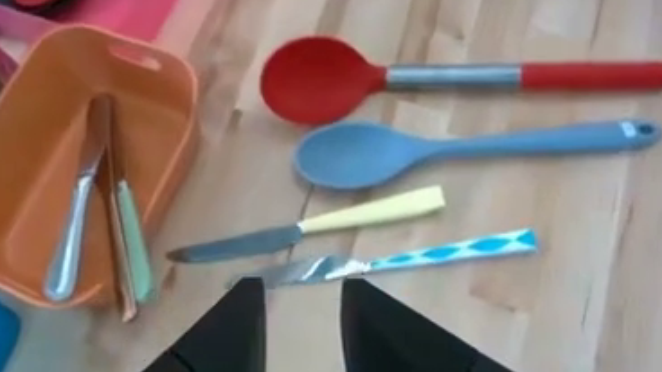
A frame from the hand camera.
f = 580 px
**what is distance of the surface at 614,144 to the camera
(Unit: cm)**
47.1 centimeters

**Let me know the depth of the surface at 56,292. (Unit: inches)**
13.8 inches

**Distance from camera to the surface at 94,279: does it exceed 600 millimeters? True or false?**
False

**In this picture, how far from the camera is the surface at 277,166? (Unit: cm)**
47.6 centimeters

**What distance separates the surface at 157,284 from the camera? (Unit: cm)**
43.8 centimeters

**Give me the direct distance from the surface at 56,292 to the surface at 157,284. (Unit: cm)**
9.6 centimeters

